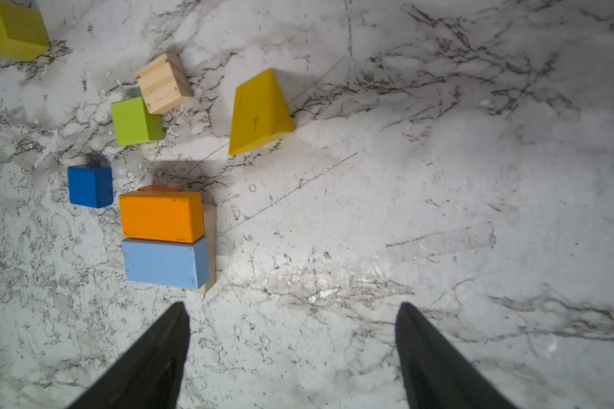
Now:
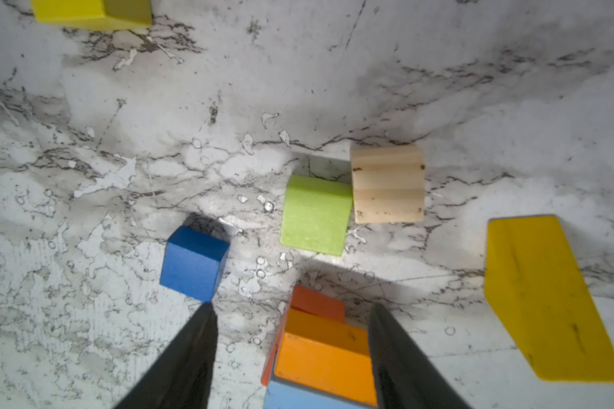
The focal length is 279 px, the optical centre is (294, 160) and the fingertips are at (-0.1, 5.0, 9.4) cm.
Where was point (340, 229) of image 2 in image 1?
[142, 119]
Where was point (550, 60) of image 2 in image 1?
out of view
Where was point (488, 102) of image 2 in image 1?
[204, 14]
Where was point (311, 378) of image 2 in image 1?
[142, 231]
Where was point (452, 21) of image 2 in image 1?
out of view
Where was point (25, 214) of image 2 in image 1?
[15, 190]
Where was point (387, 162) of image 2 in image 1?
[151, 66]
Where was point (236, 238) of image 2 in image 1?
[113, 162]
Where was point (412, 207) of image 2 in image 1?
[171, 88]
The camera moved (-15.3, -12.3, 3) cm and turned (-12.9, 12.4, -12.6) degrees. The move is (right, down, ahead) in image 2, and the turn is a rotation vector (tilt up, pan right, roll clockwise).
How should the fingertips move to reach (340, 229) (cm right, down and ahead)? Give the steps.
In image 1: (142, 119)
Lens distortion: small
Corrected for the turn = (142, 119) rotated by (12.9, -12.4, 12.6) degrees = (58, -11)
Shift in x = 58 - 340 = -282 px
Pixels from centre = 58 - 294 = -236 px
Depth = (focal length * move right - pixels from centre * move ahead) / shift = (279 * (-15.3) - (-236) * 3) / (-282) = (-4268.7 - (-708)) / (-282) = -3560.7 / (-282) = 12.6 cm
Right of the camera ≈ 2.1 cm
Down from the camera ≈ 2.9 cm
From the fingertips = (right, down, depth) - fingertips = (2.1, 2.9, 12.6) - (-0.1, 5.0, 9.4) = (2.2, -2.1, 3.2) cm
Between the fingers? no
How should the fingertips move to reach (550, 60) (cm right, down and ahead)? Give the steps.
In image 1: out of view, so can't triangulate
Estimated depth ≈ 11.0 cm
Right of the camera ≈ 10.2 cm
Down from the camera ≈ -3.7 cm
From the fingertips = (right, down, depth) - fingertips = (10.2, -3.7, 11.0) - (-0.1, 5.0, 9.4) = (10.3, -8.7, 1.6) cm
Between the fingers? no
